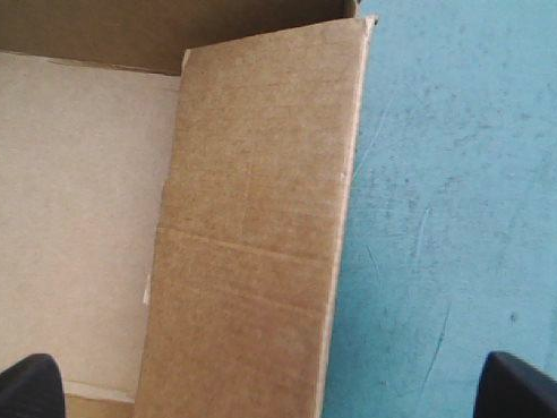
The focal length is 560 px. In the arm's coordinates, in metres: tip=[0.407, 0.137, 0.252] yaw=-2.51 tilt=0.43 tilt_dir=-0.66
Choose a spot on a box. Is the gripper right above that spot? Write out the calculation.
Box: pixel (69, 142)
Going straight down, the gripper lands at: (301, 323)
Error right in the image: about -0.129 m
Error up in the image: about 0.096 m
Image right, in the arm's axes = (cos(yaw), sin(yaw)) = (cos(-2.51), sin(-2.51)) = (-0.807, -0.590)
Image up, in the arm's axes = (-sin(yaw), cos(yaw)) = (0.590, -0.807)
Move = error right * image right + error up * image up = -0.129 * (-0.807, -0.590) + 0.096 * (0.590, -0.807) = (0.161, -0.001) m
Target = tip + move = (0.407, 0.137) + (0.161, -0.001) = (0.568, 0.136) m
Length of the move = sqrt(0.161^2 + (-0.001)^2) = 0.161 m
Lined up (within 0.02 m)? 0.161 >= 0.02, so no
